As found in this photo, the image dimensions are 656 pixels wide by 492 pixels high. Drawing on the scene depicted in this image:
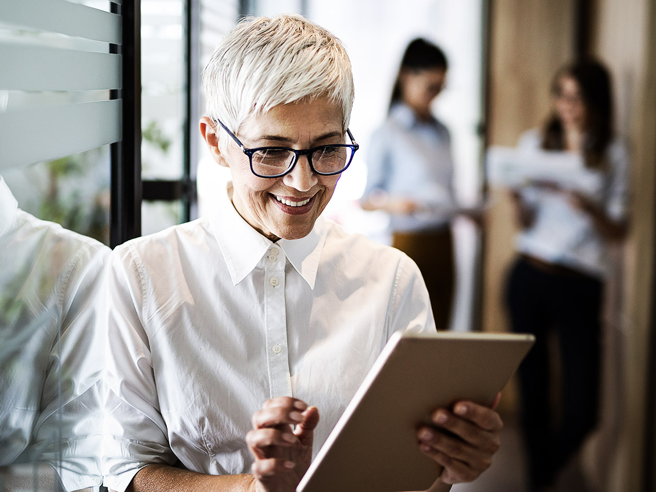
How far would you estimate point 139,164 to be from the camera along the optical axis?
4.37 ft

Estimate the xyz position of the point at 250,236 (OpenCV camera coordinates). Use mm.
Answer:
(-133, -17, 1141)

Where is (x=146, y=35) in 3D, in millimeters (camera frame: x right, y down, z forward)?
(-398, -462, 1452)

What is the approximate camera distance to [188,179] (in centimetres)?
176

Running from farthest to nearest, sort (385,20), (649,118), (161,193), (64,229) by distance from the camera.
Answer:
1. (385,20)
2. (649,118)
3. (161,193)
4. (64,229)

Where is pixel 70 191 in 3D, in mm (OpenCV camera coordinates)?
(-408, -86, 1047)

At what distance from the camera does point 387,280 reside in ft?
3.98

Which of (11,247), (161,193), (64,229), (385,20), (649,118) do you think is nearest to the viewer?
(11,247)

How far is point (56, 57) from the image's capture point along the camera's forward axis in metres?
0.95

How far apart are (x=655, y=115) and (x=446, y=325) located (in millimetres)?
1393

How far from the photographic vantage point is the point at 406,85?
317 centimetres

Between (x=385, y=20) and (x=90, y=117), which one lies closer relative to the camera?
(x=90, y=117)

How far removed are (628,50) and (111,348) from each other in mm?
2714

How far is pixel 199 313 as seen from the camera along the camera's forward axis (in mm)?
1127

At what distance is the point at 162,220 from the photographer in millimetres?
1657

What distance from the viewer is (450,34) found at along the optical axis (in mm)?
3806

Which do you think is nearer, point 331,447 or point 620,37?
point 331,447

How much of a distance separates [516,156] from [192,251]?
2.41 m

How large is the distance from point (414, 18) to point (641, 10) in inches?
54.3

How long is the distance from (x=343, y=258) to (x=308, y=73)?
1.19 feet

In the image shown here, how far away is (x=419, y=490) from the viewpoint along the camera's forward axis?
110 centimetres

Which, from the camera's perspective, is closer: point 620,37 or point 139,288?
point 139,288

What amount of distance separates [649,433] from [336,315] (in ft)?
7.55
